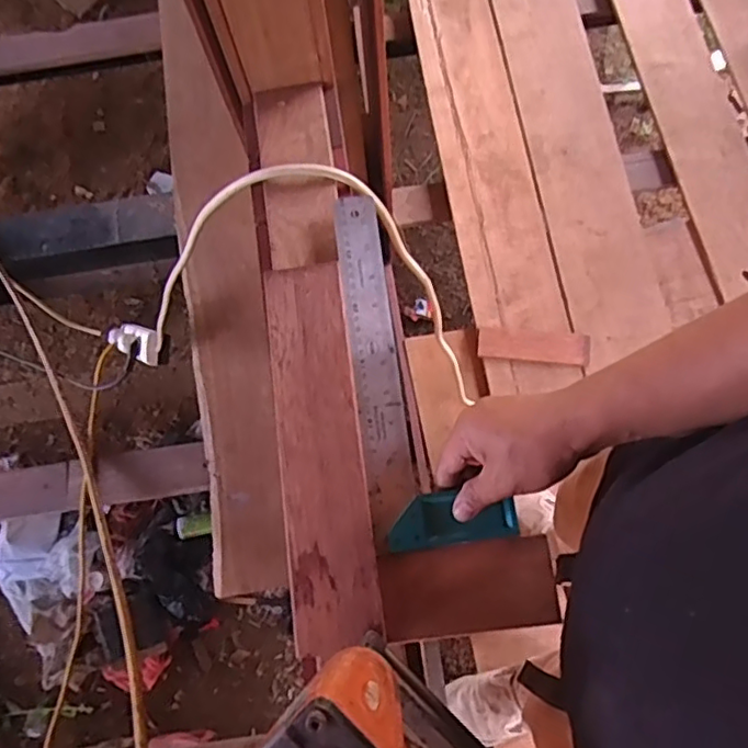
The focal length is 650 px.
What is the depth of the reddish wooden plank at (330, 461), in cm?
51.0
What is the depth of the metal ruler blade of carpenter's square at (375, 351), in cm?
53.8
